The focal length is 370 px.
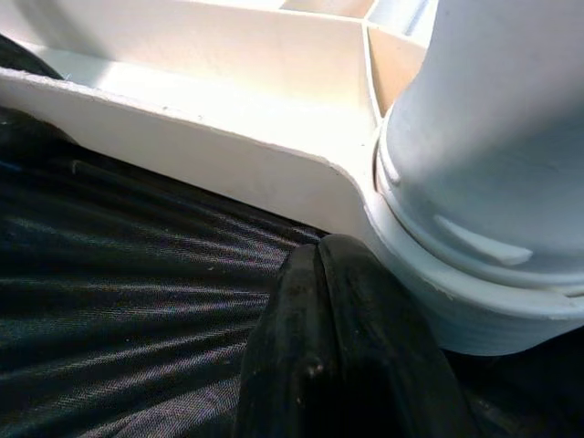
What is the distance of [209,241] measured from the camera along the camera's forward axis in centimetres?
11.9

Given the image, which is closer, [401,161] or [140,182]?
[401,161]

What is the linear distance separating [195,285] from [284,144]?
0.056m

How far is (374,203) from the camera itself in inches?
2.85

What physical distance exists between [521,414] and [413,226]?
0.166ft

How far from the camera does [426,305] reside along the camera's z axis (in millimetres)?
70

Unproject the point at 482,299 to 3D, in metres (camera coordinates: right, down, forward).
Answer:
(0.032, 0.014, 0.062)

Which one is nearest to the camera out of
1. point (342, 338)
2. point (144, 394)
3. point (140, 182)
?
point (342, 338)

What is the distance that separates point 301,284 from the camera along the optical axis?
6.7cm

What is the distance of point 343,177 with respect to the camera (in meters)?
0.078

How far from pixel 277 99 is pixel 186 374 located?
0.374 ft

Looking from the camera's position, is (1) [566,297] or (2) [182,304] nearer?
(1) [566,297]

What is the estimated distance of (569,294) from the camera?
60mm

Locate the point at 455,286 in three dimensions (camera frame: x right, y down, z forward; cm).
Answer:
(2.8, 1.2, 6.4)

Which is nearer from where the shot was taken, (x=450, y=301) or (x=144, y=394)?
(x=450, y=301)

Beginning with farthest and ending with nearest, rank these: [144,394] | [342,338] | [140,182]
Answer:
[140,182], [144,394], [342,338]

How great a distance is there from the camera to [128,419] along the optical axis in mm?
91

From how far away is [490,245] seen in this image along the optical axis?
0.059 metres

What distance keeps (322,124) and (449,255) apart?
9.1cm

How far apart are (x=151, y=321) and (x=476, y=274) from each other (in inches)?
3.44

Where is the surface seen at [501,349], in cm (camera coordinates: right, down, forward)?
(4.3, 2.8, 7.7)

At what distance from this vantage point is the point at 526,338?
0.070 metres

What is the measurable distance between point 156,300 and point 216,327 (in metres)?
0.022
